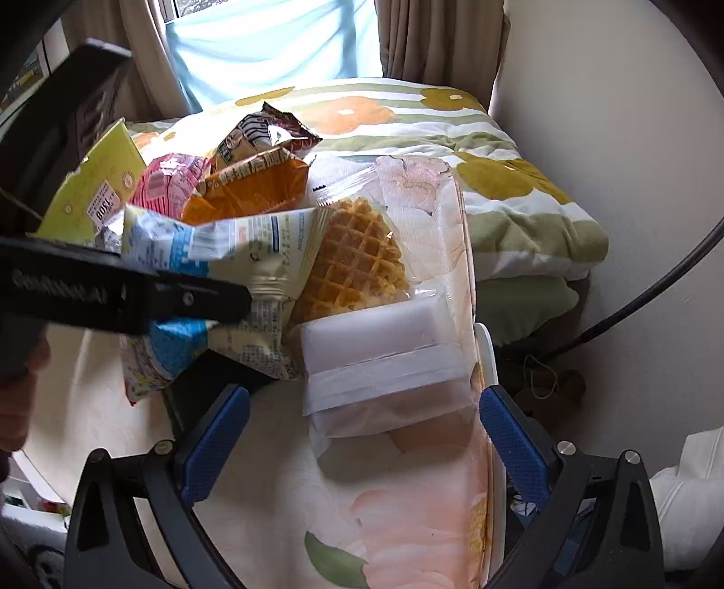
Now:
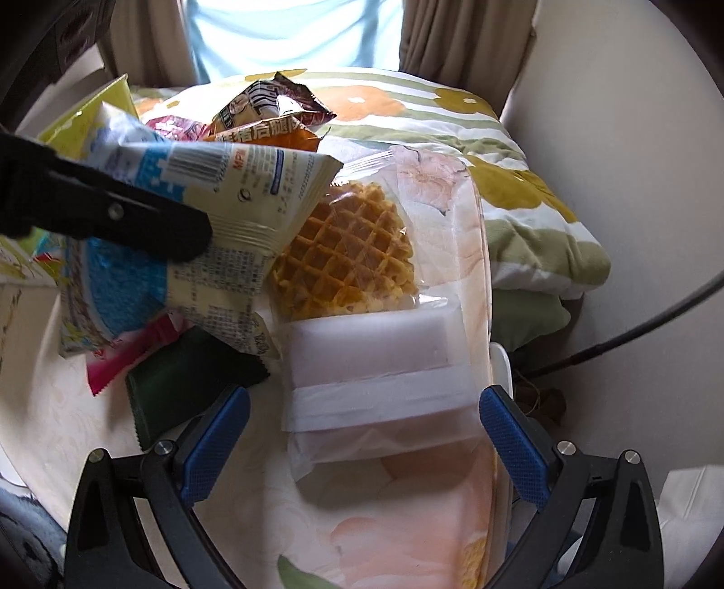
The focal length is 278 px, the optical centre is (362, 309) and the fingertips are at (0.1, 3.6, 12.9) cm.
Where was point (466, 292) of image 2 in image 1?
[454, 282]
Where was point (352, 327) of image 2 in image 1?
[352, 321]
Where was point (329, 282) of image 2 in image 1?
[330, 287]
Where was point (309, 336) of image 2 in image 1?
[316, 332]
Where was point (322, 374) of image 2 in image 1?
[329, 361]
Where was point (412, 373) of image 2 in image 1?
[404, 353]
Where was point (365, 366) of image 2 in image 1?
[364, 351]
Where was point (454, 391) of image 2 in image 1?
[442, 366]
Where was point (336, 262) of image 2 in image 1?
[334, 269]
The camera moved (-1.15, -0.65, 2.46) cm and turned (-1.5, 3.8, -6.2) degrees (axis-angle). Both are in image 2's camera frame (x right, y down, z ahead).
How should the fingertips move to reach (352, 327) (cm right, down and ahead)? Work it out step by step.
In image 1: (352, 321)
Lens distortion: small
Without the rotation = (352, 321) rotated by (1.5, -3.8, 6.2) degrees = (333, 312)
Shift in x = 333 - 352 = -19 px
Pixels from centre = 333 - 362 = -29 px
Depth = (focal length * move right - pixels from centre * move ahead) / shift = (278 * (-1.15) - (-29) * 2.46) / (-19) = (-319.7 - (-71.34)) / (-19) = -248.36 / (-19) = 13.1 cm
Right of the camera = (x - centre x) * depth / focal length = (352 - 362) * 13.1 / 278 = -0.5 cm
Down from the camera = (y - centre y) * depth / focal length = (327 - 309) * 13.1 / 278 = 0.8 cm
Offset = (right, down, depth) - fingertips = (-0.5, 0.8, 13.1) - (0.1, 3.6, 12.9) = (-0.6, -2.8, 0.2) cm
Would closing now pinch that exact spot? no
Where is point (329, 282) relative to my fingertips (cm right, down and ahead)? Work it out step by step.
In image 1: (330, 287)
Lens distortion: small
Without the rotation = (330, 287) rotated by (1.5, -3.8, 6.2) degrees = (314, 275)
Shift in x = 314 - 329 = -15 px
Pixels from centre = 314 - 362 = -48 px
Depth = (focal length * move right - pixels from centre * move ahead) / shift = (278 * (-1.15) - (-48) * 2.46) / (-15) = (-319.7 - (-118.08)) / (-15) = -201.62 / (-15) = 13.4 cm
Right of the camera = (x - centre x) * depth / focal length = (329 - 362) * 13.4 / 278 = -1.6 cm
Down from the camera = (y - centre y) * depth / focal length = (282 - 309) * 13.4 / 278 = -1.3 cm
Offset = (right, down, depth) - fingertips = (-1.6, -1.3, 13.4) - (0.1, 3.6, 12.9) = (-1.7, -4.9, 0.5) cm
Would closing now pinch that exact spot? no
